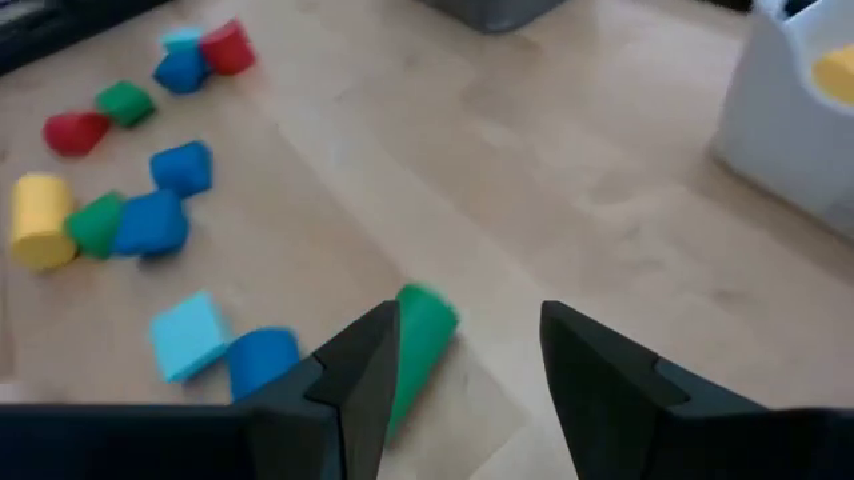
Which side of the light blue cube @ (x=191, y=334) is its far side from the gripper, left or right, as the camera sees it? left
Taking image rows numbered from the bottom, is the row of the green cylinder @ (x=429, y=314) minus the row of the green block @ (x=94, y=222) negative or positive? negative
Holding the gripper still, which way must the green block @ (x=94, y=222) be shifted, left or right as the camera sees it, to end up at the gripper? right
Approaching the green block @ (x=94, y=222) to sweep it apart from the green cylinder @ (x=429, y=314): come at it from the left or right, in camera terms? right
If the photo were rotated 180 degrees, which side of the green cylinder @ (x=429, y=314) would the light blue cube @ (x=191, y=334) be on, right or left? right
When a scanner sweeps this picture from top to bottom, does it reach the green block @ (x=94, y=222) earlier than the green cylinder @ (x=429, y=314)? yes
